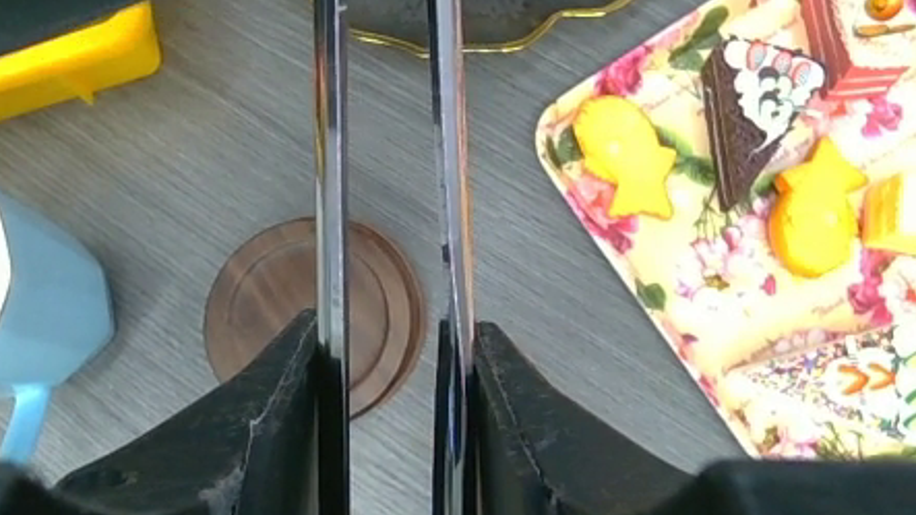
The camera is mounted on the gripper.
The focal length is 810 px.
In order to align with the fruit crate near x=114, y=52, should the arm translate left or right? left
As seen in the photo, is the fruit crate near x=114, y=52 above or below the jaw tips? above
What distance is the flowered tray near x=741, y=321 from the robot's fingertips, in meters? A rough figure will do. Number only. 0.25
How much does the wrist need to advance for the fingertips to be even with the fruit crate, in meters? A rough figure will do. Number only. 0.20
